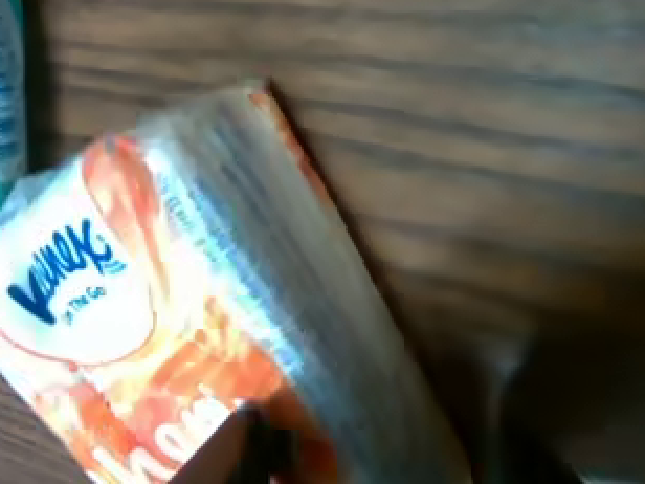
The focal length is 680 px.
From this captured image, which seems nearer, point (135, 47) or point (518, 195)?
point (518, 195)

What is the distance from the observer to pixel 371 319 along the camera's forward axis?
96 mm

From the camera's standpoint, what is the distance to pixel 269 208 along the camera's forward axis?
0.298ft

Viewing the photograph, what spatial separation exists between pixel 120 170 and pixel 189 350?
0.026 metres

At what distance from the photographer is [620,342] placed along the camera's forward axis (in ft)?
0.275

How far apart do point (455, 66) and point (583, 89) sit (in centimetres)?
1.6

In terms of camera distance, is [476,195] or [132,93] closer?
[476,195]

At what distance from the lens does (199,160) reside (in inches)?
3.41

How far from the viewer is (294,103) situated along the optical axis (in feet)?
0.309

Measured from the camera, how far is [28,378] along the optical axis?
0.371 ft

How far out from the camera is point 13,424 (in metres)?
0.164

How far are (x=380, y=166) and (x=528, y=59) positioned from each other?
2.5 cm

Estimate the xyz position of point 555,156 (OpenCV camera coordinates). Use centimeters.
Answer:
(2.8, -1.0, 7.9)

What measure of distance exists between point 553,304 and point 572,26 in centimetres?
3.5

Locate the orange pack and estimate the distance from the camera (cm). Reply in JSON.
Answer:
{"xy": [185, 340], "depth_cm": 9.6}

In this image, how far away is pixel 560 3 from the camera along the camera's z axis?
0.072m

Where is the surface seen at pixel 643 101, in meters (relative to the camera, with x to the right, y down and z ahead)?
(0.036, -0.016, 0.071)
